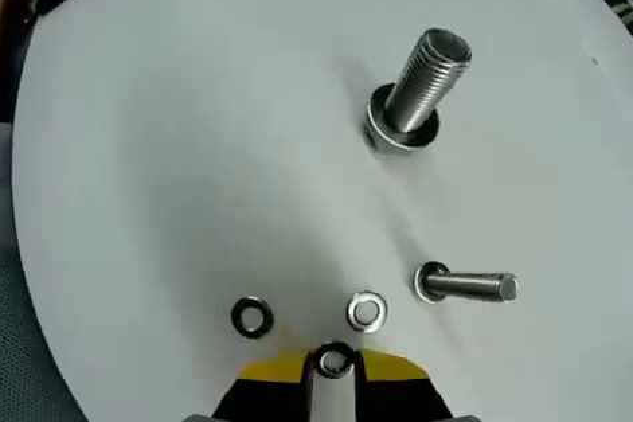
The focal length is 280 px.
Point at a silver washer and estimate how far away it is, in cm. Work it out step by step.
Location: (367, 296)
Edge pixels: (357, 329), (375, 293)
Apparent size = sqrt((375 - 357)^2 + (329 - 293)^2) = 40 px
Physical size ≈ 1.9 cm
Distance = focal length * physical size / apparent size = 280 * 1.9 / 40 = 13.3 cm
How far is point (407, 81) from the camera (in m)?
0.09
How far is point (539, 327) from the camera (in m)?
0.13
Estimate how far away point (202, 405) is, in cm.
11.3
